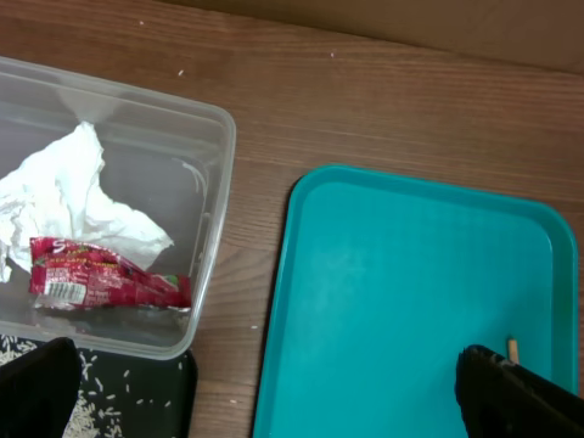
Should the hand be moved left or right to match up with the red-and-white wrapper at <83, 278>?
left

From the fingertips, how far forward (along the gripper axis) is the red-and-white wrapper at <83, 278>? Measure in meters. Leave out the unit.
0.201

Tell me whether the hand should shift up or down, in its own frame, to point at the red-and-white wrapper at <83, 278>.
down

